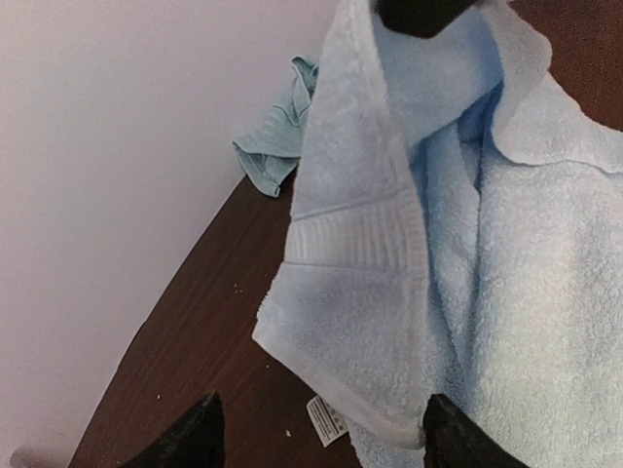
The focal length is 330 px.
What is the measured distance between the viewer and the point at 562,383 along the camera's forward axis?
0.301 ft

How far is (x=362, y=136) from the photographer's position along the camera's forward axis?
3.59 inches

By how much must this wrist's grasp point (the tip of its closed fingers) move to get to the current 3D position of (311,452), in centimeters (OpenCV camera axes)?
(-0.6, 6.7, 6.9)

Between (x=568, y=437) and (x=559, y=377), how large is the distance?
0.023m

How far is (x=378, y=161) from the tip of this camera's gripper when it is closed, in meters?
0.079

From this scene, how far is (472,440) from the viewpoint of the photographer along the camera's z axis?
0.205 feet

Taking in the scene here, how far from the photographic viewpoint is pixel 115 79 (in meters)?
0.294

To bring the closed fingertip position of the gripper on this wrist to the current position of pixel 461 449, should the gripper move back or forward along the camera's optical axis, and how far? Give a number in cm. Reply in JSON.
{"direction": "back", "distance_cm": 3.0}

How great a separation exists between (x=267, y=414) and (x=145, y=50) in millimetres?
397

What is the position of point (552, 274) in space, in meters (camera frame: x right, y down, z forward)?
(0.098, 0.013, 0.114)

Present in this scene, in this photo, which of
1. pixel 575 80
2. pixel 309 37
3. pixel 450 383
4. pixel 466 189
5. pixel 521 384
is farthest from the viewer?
pixel 309 37

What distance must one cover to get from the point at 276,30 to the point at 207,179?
0.231 meters

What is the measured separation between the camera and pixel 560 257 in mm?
116

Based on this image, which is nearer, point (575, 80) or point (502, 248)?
point (502, 248)

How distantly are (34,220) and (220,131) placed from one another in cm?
25.8

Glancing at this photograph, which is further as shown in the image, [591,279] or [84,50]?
[84,50]

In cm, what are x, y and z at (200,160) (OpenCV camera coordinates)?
(-15.1, -10.4, 38.4)

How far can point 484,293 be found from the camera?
0.124m

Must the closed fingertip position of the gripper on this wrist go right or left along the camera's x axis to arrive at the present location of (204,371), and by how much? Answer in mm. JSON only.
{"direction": "left", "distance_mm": 101}

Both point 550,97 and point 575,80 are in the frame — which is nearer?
point 550,97

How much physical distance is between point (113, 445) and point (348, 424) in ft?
1.073

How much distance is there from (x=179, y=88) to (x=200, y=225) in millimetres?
177

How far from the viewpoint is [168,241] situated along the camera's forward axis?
0.386 m

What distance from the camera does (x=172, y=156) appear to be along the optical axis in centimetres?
36.2

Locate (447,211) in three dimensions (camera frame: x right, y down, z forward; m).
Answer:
(0.063, -0.016, 0.153)

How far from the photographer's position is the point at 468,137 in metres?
0.187

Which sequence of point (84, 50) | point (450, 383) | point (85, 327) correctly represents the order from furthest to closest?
point (85, 327), point (84, 50), point (450, 383)
